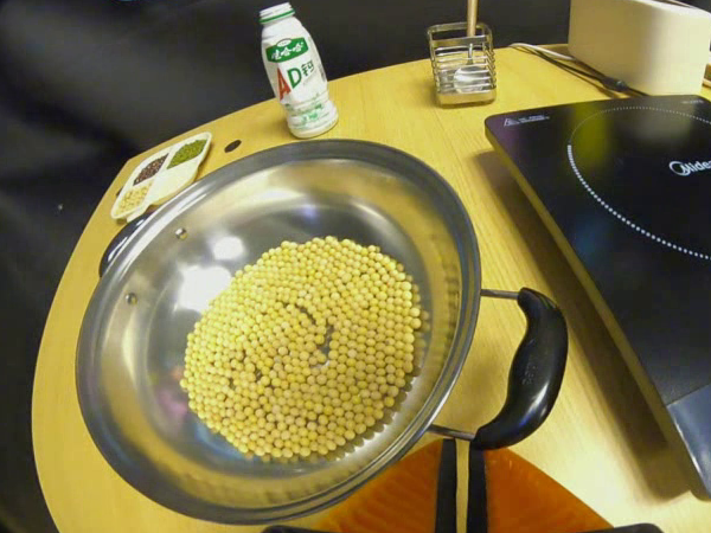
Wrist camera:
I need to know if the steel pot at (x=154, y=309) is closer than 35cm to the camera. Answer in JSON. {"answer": true}
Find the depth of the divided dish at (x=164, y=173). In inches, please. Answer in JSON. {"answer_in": 19.2}
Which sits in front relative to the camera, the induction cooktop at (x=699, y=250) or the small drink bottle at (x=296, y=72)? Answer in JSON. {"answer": "induction cooktop"}
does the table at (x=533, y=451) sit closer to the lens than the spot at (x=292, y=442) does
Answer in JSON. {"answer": true}
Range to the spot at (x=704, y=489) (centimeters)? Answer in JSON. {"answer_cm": 7.8}
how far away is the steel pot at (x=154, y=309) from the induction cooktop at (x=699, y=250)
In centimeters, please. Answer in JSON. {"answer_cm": 38.0}
